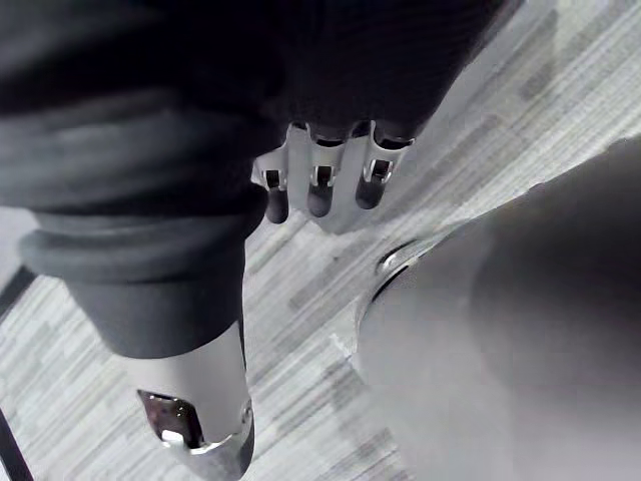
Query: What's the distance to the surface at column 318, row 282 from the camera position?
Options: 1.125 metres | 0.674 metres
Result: 0.674 metres
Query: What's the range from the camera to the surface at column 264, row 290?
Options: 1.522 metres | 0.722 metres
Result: 0.722 metres
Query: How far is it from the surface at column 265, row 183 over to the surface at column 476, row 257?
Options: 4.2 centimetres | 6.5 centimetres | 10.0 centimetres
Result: 10.0 centimetres
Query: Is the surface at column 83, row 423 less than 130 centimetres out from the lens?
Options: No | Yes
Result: Yes
